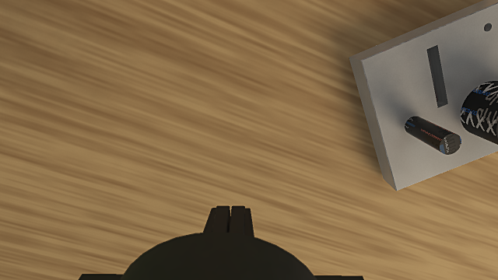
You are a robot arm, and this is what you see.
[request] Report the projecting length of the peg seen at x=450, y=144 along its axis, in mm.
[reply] 35 millimeters
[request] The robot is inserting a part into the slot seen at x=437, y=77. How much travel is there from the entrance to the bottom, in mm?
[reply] 10 millimeters
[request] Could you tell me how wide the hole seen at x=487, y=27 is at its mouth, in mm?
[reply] 5 millimeters
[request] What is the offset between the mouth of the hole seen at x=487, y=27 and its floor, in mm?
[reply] 3 millimeters
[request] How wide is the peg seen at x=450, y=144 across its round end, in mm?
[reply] 12 millimeters
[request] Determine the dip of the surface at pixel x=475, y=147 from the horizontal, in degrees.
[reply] 0 degrees
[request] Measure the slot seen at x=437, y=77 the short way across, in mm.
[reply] 7 millimeters
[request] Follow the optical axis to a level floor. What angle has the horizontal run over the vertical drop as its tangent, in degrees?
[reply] 21 degrees
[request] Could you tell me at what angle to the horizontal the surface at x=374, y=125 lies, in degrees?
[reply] 89 degrees
